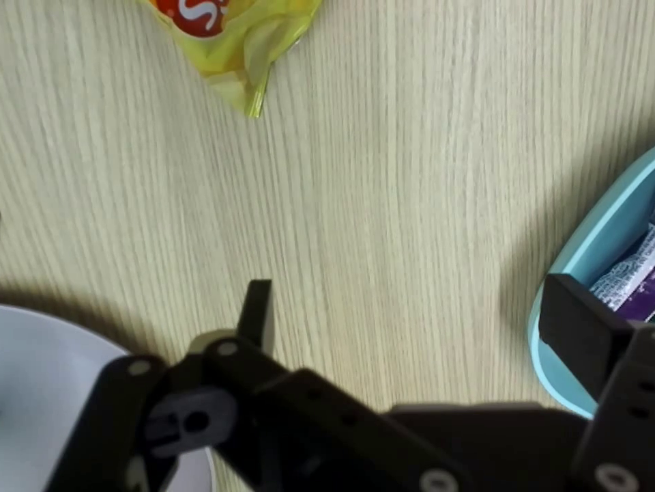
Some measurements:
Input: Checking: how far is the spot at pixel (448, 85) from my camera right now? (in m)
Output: Approximately 0.249 meters
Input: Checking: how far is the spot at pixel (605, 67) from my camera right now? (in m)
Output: Approximately 0.247 meters
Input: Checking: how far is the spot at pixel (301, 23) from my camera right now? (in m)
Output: Approximately 0.222 meters
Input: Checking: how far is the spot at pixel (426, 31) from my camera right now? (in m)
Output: Approximately 0.239 meters
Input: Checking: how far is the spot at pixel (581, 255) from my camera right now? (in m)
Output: Approximately 0.283 meters
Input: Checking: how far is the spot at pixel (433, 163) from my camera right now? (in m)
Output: Approximately 0.264 meters
